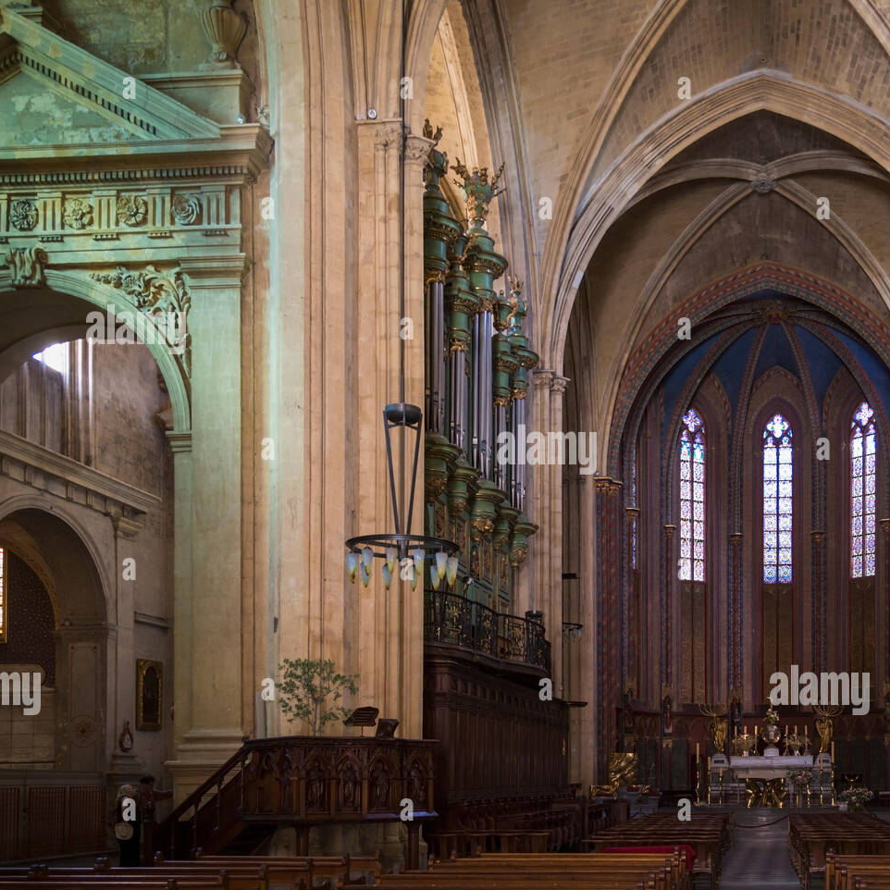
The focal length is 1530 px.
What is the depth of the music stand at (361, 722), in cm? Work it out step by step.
Endpoints: (343, 720), (377, 720)
True span ≈ 33.9 cm
Span in pixels = 377 - 343 = 34 px
Depth = focal length × true span / span in pixels = 1530 × 33.9 / 34 = 1525.5 cm
